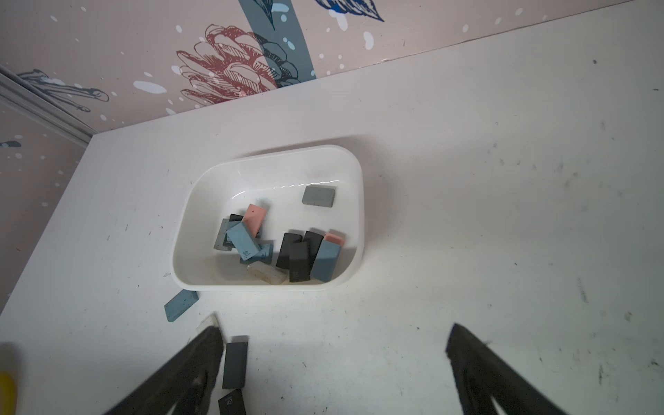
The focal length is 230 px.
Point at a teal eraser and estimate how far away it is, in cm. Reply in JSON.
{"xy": [238, 234], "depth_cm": 31.1}
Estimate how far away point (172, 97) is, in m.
0.53
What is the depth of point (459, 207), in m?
0.29
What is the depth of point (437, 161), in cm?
32.0
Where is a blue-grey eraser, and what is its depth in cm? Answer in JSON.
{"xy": [185, 298], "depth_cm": 33.0}
